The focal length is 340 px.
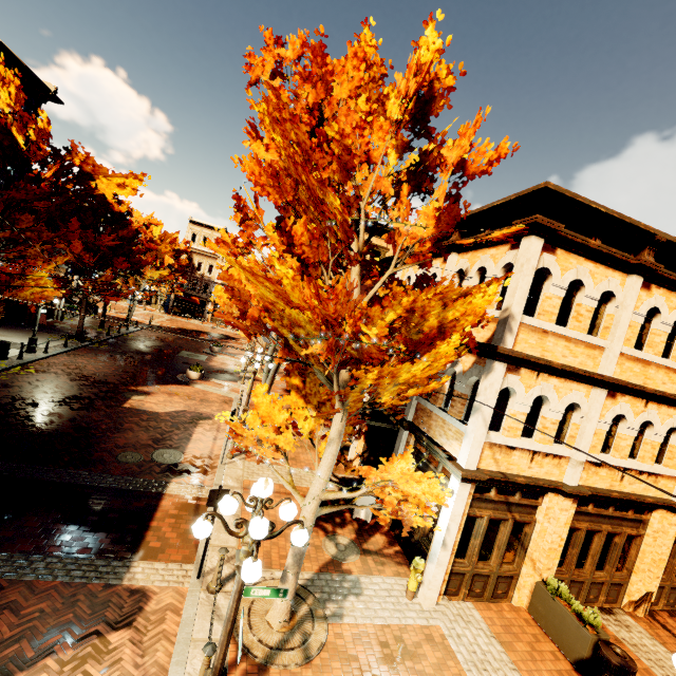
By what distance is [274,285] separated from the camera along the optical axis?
468cm

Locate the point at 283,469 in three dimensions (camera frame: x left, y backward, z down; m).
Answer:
(2.01, -12.46, 4.85)

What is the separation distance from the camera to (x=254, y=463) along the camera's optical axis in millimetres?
12352

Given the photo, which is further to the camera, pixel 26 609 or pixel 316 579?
pixel 316 579

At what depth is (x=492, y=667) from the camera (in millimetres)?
6742

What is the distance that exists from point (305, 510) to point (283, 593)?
1774 mm

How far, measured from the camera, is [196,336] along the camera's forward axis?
121 ft

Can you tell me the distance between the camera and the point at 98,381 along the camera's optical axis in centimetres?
1661

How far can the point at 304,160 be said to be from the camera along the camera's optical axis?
5457mm

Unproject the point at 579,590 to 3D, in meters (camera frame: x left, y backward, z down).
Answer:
(-6.67, -9.34, 6.99)

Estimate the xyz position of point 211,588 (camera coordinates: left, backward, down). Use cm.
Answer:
(251, -673, 500)

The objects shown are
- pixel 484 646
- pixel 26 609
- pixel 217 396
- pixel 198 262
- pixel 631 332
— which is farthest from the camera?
pixel 198 262

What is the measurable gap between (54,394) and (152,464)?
6774 mm

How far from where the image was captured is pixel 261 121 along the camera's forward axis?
18.0 ft

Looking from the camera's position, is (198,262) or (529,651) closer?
(529,651)

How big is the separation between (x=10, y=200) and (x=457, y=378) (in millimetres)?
17097

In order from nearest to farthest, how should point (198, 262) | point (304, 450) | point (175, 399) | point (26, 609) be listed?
point (26, 609) → point (304, 450) → point (175, 399) → point (198, 262)

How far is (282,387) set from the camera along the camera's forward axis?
24.4 m

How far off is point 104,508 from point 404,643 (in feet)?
24.8

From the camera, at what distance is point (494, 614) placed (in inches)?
322

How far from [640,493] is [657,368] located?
346 centimetres

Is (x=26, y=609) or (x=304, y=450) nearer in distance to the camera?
(x=26, y=609)

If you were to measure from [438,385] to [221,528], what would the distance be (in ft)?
21.8
